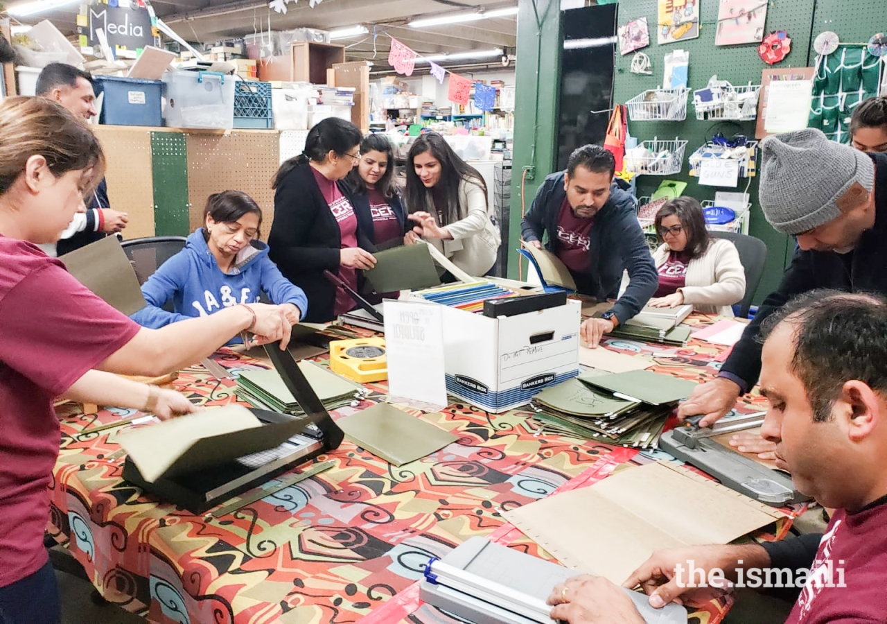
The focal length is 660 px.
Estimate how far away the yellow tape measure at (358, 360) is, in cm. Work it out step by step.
Edge pixels: (329, 360), (386, 360)
Physical span ≈ 15.5 cm
Span in the image = 386 − 329 = 57 px
Depth = focal length × physical span ÷ span in the image = 660 × 15.5 ÷ 57 = 179.5 cm
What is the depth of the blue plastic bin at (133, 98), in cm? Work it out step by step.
Edge pixels: (95, 90), (163, 90)
Physical span ≈ 37.2 cm
Span in the image = 163 − 95 = 68 px
Depth = focal length × physical span ÷ span in the image = 660 × 37.2 ÷ 68 = 361.1 cm
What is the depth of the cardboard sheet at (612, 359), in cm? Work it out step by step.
Edge pixels: (579, 347), (652, 365)
Physical span ≈ 21.8 cm
Span in the image = √((652 − 579)² + (365 − 347)²) = 75 px
Depth = focal length × physical span ÷ span in the image = 660 × 21.8 ÷ 75 = 191.8 cm
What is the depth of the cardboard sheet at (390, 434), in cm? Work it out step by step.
Edge pixels: (337, 420), (457, 438)
Physical span ≈ 26.0 cm
Span in the image = √((457 − 337)² + (438 − 420)²) = 121 px
Depth = focal length × physical span ÷ span in the image = 660 × 26.0 ÷ 121 = 141.8 cm
